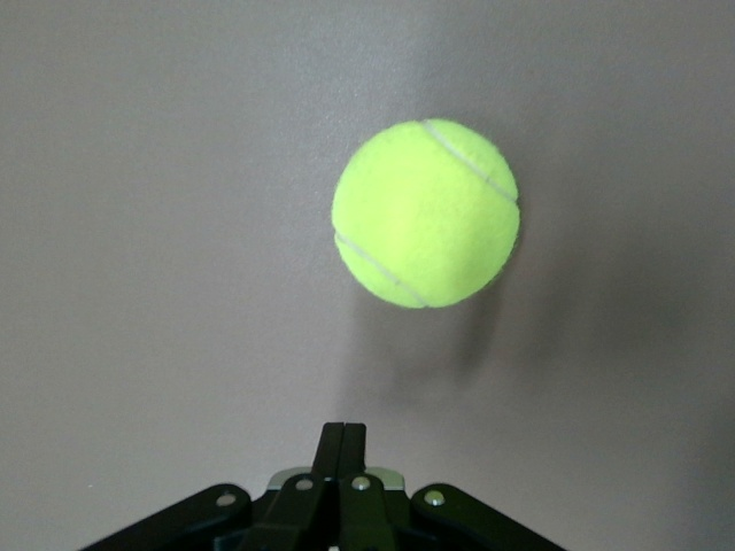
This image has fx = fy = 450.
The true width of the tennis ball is 0.06 m.
